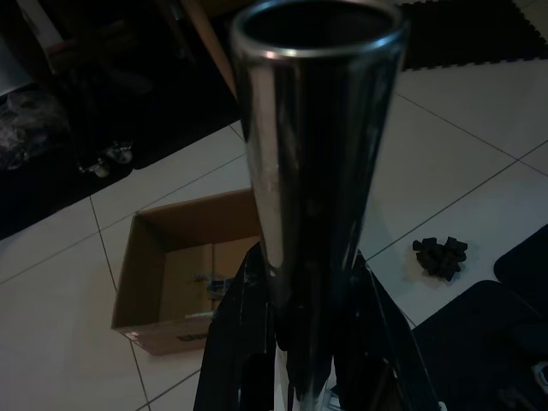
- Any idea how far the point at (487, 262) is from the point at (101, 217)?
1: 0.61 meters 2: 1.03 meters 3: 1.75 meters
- 2
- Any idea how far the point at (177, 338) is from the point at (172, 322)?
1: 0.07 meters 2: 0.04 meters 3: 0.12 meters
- 1
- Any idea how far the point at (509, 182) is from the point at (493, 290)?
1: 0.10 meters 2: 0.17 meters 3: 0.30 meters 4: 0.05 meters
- 3
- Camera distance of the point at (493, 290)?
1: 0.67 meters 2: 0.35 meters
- 1
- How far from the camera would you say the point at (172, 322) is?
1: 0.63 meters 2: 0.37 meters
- 1
